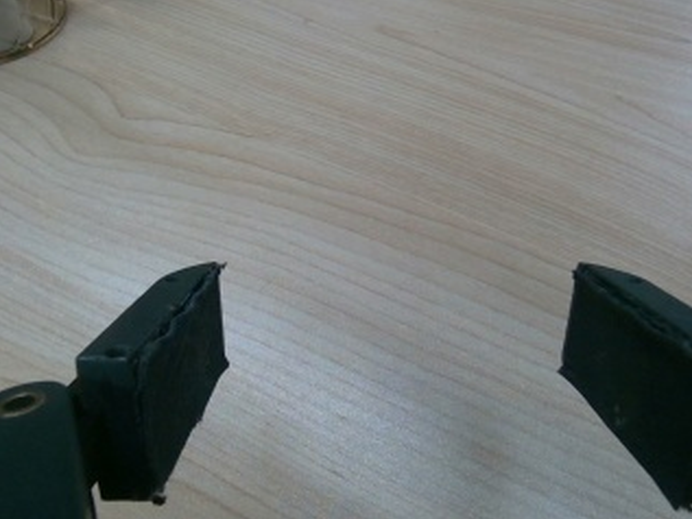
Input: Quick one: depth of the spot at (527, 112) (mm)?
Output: 202
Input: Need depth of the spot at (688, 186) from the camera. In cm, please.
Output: 17.9
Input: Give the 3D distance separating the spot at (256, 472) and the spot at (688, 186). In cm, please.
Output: 18.6
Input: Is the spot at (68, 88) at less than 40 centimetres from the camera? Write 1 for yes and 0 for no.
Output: 1
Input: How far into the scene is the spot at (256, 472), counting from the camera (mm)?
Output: 130
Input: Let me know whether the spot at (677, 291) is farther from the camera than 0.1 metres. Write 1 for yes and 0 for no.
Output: 1
